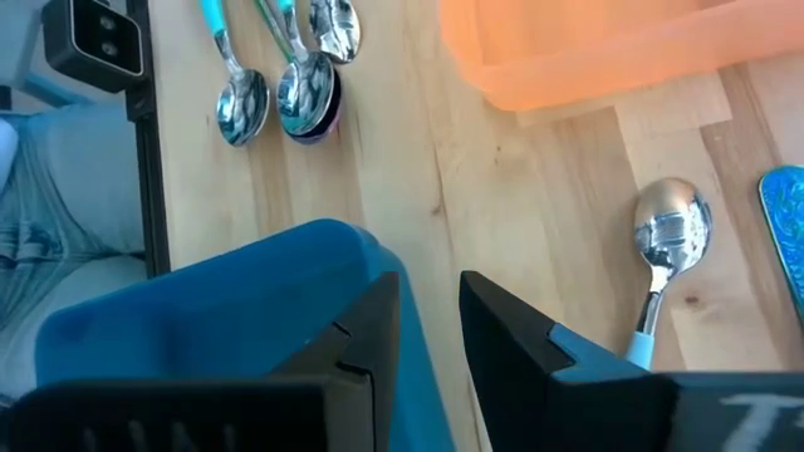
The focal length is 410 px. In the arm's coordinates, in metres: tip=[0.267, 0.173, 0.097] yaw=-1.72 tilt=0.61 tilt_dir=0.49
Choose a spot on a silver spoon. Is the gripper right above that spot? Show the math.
Silver spoon: at (665, 232)
Where the gripper would land: (501, 284)
Gap right in the picture ~ 0.071 m
Gap up in the picture ~ 0.024 m
Picture right, in the arm's axes = (cos(yaw), sin(yaw)) = (cos(-1.72), sin(-1.72)) = (-0.149, -0.989)
Picture up, in the arm's axes = (-sin(yaw), cos(yaw)) = (0.989, -0.149)
Move = gap right * picture right + gap up * picture up = 0.071 * (-0.149, -0.989) + 0.024 * (0.989, -0.149) = (0.013, -0.074) m
Target = tip + move = (0.267, 0.173) + (0.013, -0.074) = (0.280, 0.099) m
Length of the move = sqrt(0.013**2 + (-0.074)**2) = 0.075 m
Lined up (within 0.02 m)? 0.075 >= 0.02, so no
